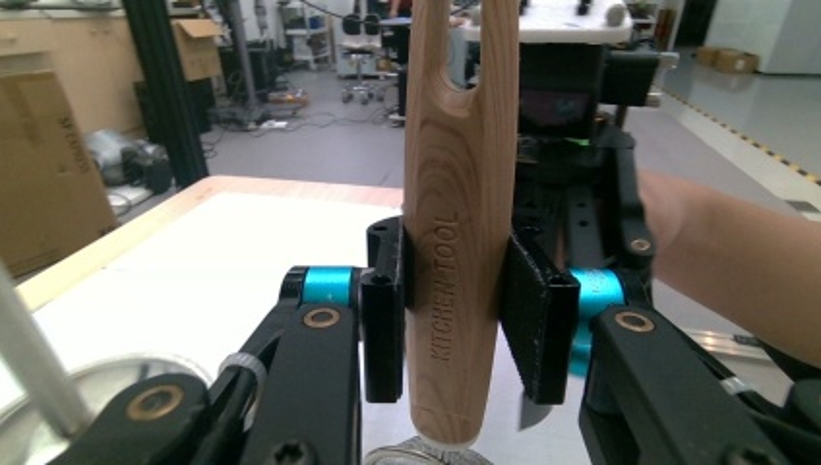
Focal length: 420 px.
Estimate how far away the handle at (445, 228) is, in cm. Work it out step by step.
True size ≈ 2.2 cm
Edges: (407, 227), (507, 232)
Size in the image = √((507 - 407)² + (232 - 227)²) = 100 px
Distance from the camera = focal length · true size / size in the image = 420 · 2.2 / 100 = 9.2 cm
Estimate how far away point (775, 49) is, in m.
3.911
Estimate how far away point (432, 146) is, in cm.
8.6
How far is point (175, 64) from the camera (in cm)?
119.1
